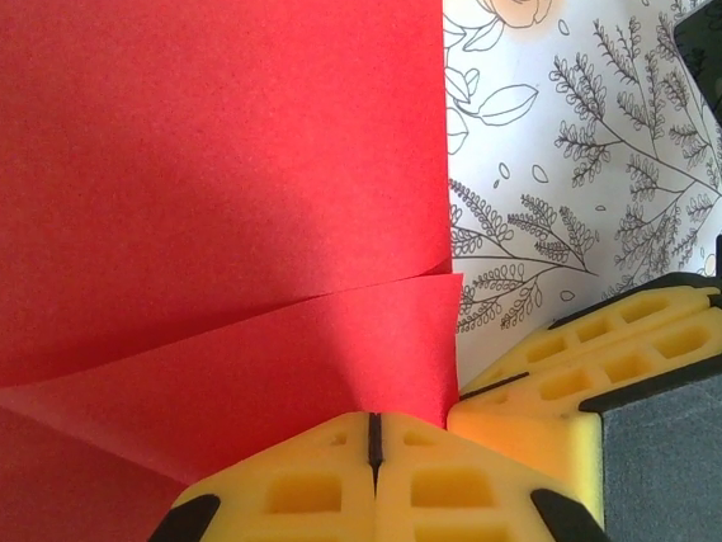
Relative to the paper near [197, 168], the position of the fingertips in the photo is lower.
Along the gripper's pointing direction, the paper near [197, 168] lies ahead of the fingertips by 0.9 cm.
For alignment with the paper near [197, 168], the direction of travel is left.
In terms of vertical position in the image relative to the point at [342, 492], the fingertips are further up.
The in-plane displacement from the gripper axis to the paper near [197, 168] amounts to 2.9 cm left and 5.0 cm up.
